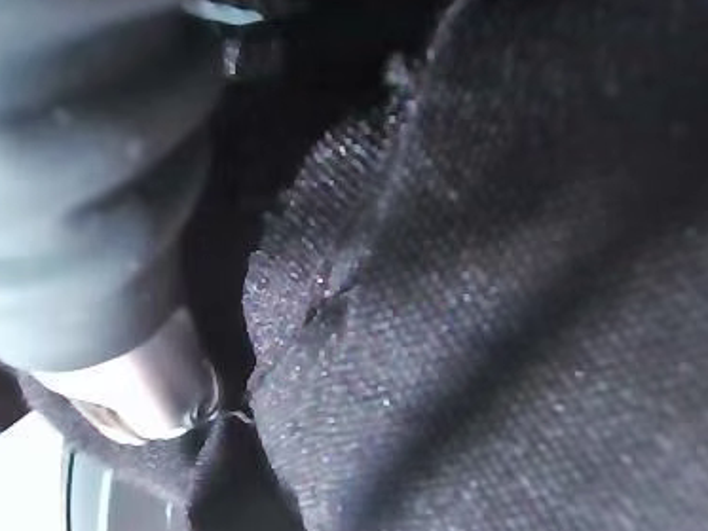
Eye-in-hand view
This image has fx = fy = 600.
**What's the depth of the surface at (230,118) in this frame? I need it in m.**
0.084 m.

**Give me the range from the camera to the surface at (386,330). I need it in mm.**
70 mm.

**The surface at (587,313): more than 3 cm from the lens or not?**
Yes.

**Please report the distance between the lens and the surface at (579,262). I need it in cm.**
7.1 cm.

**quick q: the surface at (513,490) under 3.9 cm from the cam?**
No.

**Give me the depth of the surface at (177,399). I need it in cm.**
8.4 cm.

